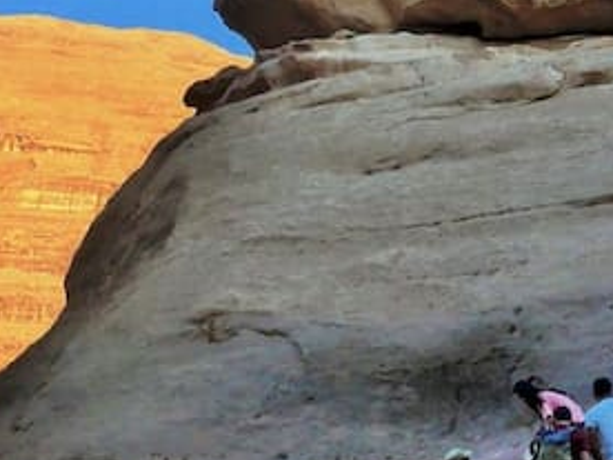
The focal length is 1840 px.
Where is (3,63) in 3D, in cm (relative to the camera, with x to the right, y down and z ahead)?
(-937, -517, 5756)

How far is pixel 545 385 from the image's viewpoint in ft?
49.0

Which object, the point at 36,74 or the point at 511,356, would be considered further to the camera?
the point at 36,74

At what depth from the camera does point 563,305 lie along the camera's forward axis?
54.4 ft

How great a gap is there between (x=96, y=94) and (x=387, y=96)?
112 feet

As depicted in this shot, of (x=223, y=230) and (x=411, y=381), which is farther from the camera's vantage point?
(x=223, y=230)

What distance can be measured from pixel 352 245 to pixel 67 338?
385 cm

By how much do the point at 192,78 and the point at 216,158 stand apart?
35.7 metres

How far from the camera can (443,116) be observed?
21.9m

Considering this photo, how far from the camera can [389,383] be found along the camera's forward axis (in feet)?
54.2

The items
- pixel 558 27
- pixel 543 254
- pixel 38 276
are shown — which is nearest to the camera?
pixel 543 254

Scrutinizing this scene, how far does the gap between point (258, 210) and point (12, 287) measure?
30.4 metres

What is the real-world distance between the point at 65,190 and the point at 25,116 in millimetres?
3011

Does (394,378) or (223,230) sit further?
(223,230)

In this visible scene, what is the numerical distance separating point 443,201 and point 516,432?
5112mm

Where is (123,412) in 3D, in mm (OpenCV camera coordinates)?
(-1668, 1661, 17108)

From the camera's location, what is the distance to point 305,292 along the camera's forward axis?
1862cm

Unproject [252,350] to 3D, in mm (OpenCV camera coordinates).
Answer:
(-512, 1135, 17622)

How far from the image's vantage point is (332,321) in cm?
1782

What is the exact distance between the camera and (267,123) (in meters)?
23.1

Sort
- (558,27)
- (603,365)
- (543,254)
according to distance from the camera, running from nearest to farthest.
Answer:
(603,365) → (543,254) → (558,27)

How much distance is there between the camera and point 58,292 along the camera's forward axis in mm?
50121

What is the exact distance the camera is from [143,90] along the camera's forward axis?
56654mm
